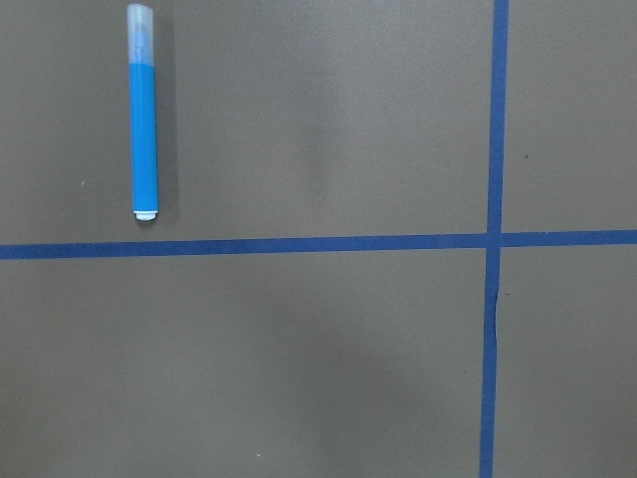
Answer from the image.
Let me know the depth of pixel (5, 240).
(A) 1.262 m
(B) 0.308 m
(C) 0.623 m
(B)
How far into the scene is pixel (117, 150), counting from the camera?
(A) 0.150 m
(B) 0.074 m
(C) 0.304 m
(C)
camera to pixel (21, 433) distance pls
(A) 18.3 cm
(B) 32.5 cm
(B)
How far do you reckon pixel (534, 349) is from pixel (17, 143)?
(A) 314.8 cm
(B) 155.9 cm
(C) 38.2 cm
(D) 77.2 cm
(C)
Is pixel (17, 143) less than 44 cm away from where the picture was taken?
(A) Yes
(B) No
(A)
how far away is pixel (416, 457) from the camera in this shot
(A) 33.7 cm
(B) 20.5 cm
(A)
